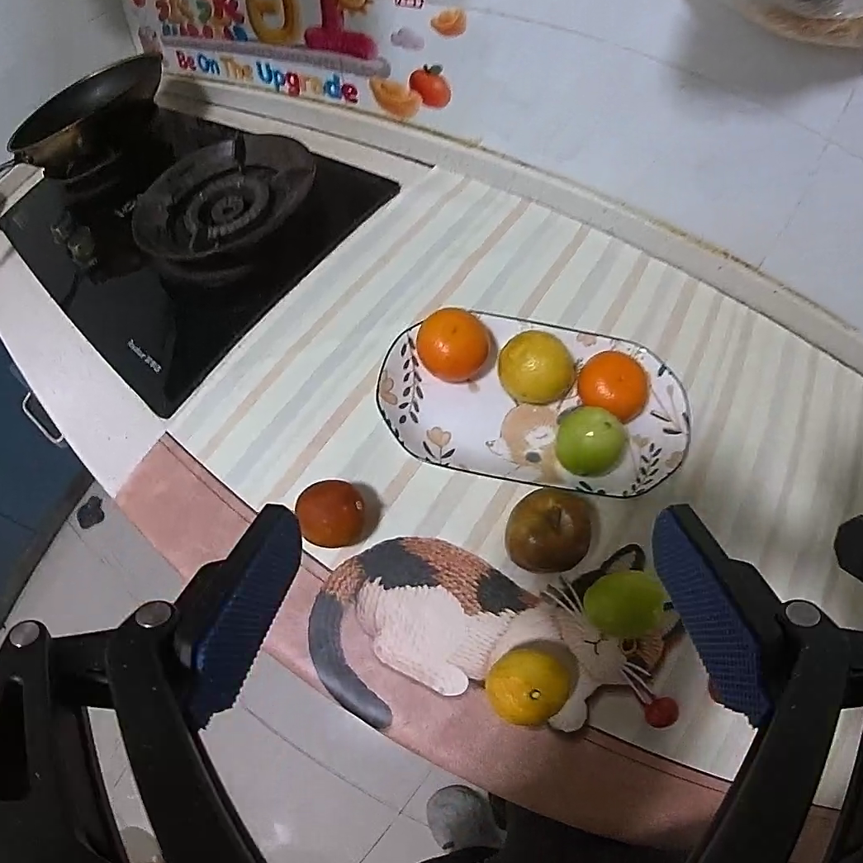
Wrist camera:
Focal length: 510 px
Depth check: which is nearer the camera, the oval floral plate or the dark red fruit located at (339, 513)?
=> The dark red fruit.
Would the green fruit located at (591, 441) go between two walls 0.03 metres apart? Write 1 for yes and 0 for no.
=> 0
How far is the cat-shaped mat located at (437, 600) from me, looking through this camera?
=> 0.366 metres.
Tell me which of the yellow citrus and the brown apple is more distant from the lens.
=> The yellow citrus.
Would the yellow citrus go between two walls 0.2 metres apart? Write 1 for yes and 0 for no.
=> 1
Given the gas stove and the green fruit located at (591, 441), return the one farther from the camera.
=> The gas stove.
